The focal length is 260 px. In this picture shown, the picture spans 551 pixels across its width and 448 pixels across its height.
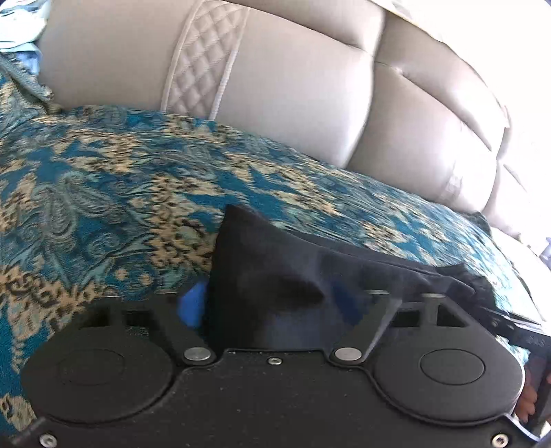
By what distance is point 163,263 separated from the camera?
0.159 meters

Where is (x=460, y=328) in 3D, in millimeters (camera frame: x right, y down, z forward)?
(59, 35, 60)

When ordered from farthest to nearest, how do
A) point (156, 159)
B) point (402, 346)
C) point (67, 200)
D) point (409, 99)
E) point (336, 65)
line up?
1. point (409, 99)
2. point (336, 65)
3. point (156, 159)
4. point (67, 200)
5. point (402, 346)

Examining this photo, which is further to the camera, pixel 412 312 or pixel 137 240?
pixel 137 240

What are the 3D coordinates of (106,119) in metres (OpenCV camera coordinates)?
(-0.246, -0.144, 0.299)

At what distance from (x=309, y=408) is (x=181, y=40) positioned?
42.0cm

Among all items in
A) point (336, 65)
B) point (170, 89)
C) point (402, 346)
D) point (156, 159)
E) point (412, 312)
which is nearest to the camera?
point (402, 346)

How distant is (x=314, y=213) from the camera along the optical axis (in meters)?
0.261

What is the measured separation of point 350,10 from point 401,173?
36.8 centimetres

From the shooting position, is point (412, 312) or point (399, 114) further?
point (399, 114)

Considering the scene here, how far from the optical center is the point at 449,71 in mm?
455

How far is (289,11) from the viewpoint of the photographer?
0.348 m

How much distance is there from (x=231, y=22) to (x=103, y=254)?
366mm

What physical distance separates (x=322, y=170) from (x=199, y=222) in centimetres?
24.3

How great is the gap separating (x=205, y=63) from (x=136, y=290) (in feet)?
1.083

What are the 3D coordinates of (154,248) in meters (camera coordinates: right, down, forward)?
(-0.083, 0.022, 0.164)

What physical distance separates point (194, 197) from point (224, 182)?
4.3 centimetres

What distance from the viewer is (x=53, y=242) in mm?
129

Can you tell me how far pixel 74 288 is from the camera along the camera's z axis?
0.383ft

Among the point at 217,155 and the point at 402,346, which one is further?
the point at 217,155

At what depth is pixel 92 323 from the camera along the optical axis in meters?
0.071

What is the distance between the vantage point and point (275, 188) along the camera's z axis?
274 mm

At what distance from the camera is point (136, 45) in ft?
0.925
